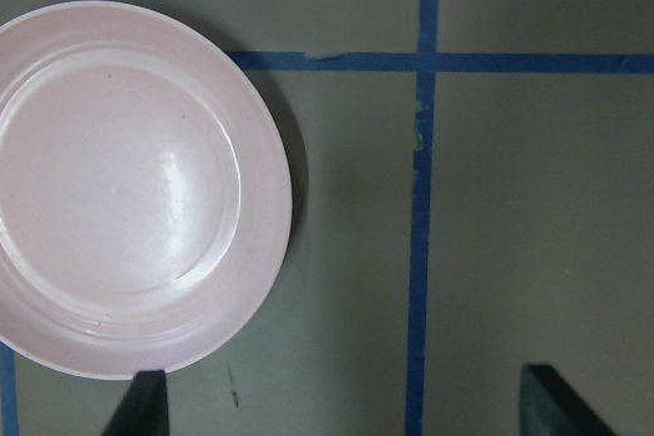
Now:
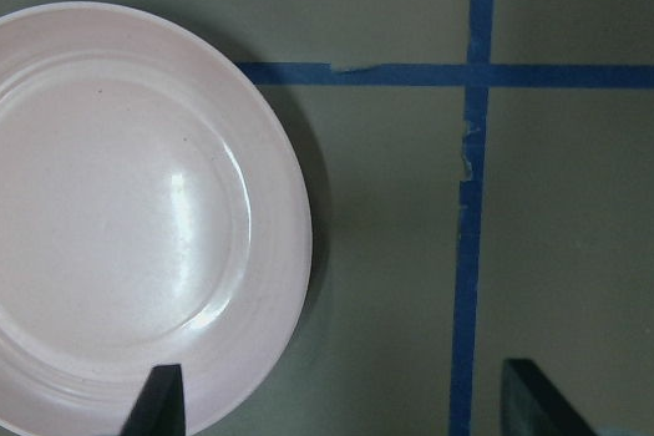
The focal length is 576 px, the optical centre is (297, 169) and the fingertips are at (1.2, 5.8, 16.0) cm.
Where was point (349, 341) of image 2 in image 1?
[324, 285]
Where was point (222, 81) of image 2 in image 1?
[214, 67]
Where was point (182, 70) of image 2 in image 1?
[180, 58]
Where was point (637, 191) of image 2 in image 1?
[557, 157]
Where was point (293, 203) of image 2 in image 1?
[276, 170]
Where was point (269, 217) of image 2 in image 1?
[256, 182]
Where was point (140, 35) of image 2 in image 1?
[143, 28]
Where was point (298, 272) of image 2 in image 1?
[280, 227]
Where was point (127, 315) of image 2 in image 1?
[136, 267]
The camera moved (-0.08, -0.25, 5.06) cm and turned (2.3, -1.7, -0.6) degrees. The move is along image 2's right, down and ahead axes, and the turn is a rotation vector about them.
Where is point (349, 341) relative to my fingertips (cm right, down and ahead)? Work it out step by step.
In image 1: (324, 285)
Lens distortion: small
Without the rotation = (324, 285) rotated by (-2.3, 1.7, 0.6) degrees = (340, 310)
Shift in y = 310 - 341 = -31 px
Pixels from centre = 310 - 169 = 141 px
Depth = (focal length * move down - pixels from centre * move ahead) / shift = (576 * (-0.25) - 141 * 5.06) / (-31) = (-144 - 713.46) / (-31) = -857.46 / (-31) = 27.7 cm
Right of the camera = (x - centre x) * depth / focal length = (349 - 297) * 27.7 / 576 = 2.5 cm
Down from the camera = (y - centre y) * depth / focal length = (341 - 169) * 27.7 / 576 = 8.3 cm
Offset = (right, down, depth) - fingertips = (2.5, 8.3, 27.7) - (1.2, 5.8, 16.0) = (1.3, 2.5, 11.7) cm
Between the fingers? no
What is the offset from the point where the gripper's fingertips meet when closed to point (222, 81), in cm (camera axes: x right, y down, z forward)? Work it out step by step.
In image 1: (214, 67)
Lens distortion: small
Without the rotation = (214, 67) rotated by (-2.3, 1.7, 0.6) degrees = (233, 90)
Shift in x = 233 - 222 = 11 px
Pixels from centre = 233 - 297 = -64 px
Depth = (focal length * move right - pixels from centre * move ahead) / shift = (576 * (-0.08) - (-64) * 5.06) / 11 = (-46.08 - (-323.84)) / 11 = 277.76 / 11 = 25.3 cm
Right of the camera = (x - centre x) * depth / focal length = (222 - 297) * 25.3 / 576 = -3.3 cm
Down from the camera = (y - centre y) * depth / focal length = (81 - 169) * 25.3 / 576 = -3.9 cm
Offset = (right, down, depth) - fingertips = (-3.3, -3.9, 25.3) - (1.2, 5.8, 16.0) = (-4.5, -9.7, 9.3) cm
Between the fingers? no
